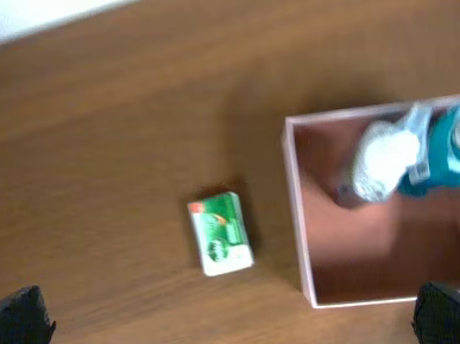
Query: I'm about to grab the soap box at 215,211. How wide is it? I need it in cm. Just the number.
Result: 5.7
Query: how long the soap box at 215,211 in real life
I need it in cm. Just the number.
Result: 8.8
